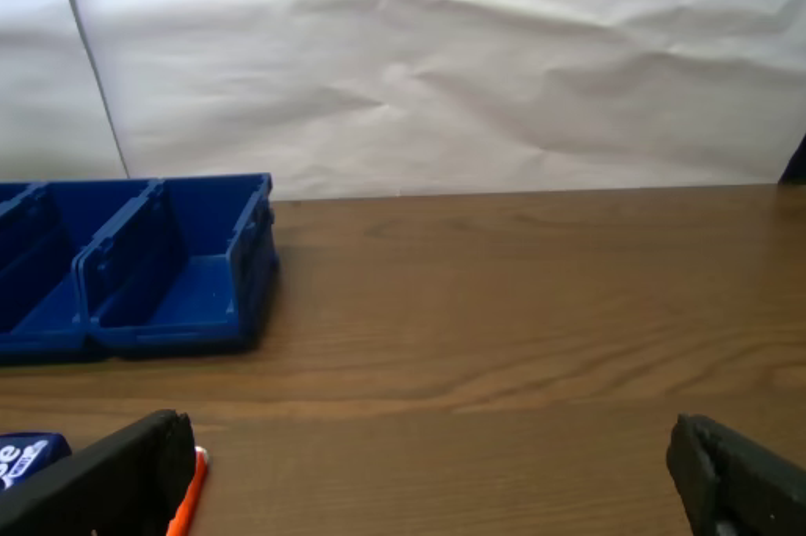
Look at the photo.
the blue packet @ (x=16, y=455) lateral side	Left
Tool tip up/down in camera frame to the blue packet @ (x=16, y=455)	Down
